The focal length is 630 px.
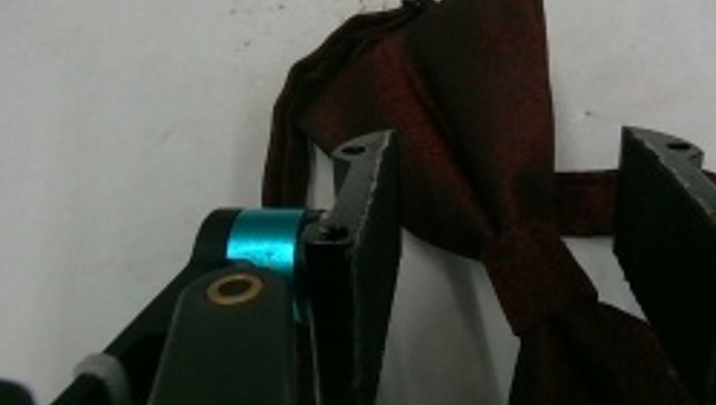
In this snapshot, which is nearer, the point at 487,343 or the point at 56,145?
the point at 487,343

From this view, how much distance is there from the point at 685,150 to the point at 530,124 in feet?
0.101

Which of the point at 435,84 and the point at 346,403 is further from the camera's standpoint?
the point at 435,84

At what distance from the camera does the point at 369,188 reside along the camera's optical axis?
0.082 meters

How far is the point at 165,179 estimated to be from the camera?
0.143 metres

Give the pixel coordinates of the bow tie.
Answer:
(484, 84)

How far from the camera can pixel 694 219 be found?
0.072m

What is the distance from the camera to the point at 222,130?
0.147 meters

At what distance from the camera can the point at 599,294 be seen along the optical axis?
107 millimetres

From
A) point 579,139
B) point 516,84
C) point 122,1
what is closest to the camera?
point 516,84

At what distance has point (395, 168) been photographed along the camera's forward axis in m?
0.100

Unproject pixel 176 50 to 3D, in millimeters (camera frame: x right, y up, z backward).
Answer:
(-44, 38, -158)

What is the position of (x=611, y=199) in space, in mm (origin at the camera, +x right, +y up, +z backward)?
(49, 0, -115)

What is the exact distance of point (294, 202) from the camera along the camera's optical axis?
5.00 inches

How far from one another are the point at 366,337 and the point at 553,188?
0.188 feet

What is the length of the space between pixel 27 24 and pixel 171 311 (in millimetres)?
126

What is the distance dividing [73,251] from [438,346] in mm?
77

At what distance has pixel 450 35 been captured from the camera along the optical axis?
120 mm
